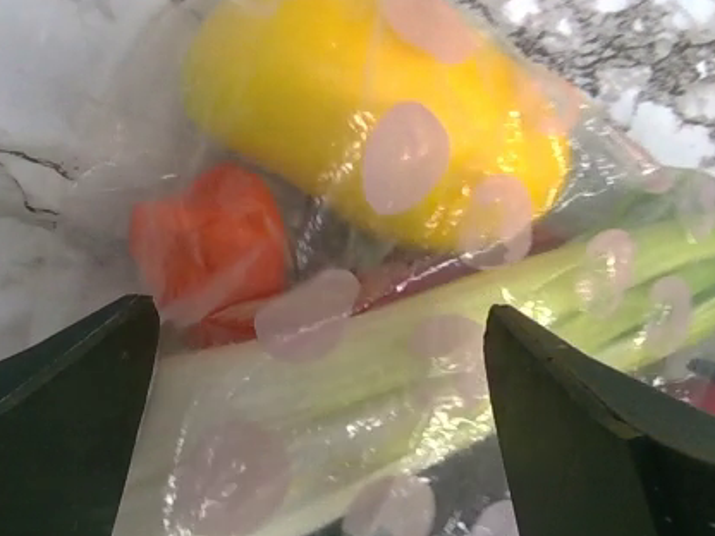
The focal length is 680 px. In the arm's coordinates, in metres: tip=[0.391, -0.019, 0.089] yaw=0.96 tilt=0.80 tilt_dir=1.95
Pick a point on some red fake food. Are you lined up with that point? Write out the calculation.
Red fake food: at (207, 246)
Spot straight below the gripper: (306, 316)
Offset right in the image ≈ -0.018 m
Offset up in the image ≈ 0.015 m
Image right, in the arm's axes = (cos(yaw), sin(yaw)) = (cos(0.96), sin(0.96)) = (0.574, 0.819)
Image up, in the arm's axes = (-sin(yaw), cos(yaw)) = (-0.819, 0.574)
Move = offset right × image right + offset up × image up = -0.018 × (0.574, 0.819) + 0.015 × (-0.819, 0.574) = (-0.023, -0.006) m
Goal = tip + move = (0.391, -0.019) + (-0.023, -0.006) = (0.368, -0.025) m
Distance to move = √((-0.023)² + (-0.006)²) = 0.024 m
Lined up (within 0.02 m)? 0.024 ≥ 0.02, so no
